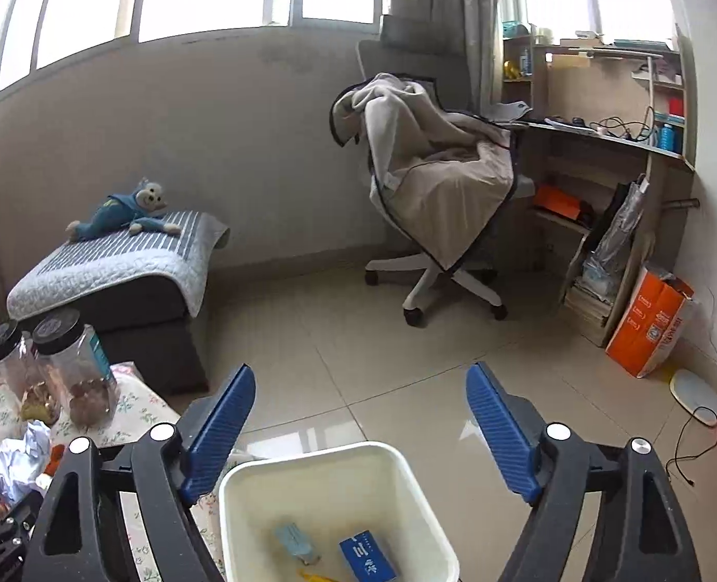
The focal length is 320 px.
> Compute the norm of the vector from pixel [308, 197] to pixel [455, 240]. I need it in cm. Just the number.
68.8
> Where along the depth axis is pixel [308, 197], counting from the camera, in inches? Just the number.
49.9
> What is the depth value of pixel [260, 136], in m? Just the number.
1.078
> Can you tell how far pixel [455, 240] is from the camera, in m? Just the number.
0.824
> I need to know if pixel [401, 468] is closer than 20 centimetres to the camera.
nope
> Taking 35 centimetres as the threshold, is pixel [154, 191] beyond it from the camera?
yep
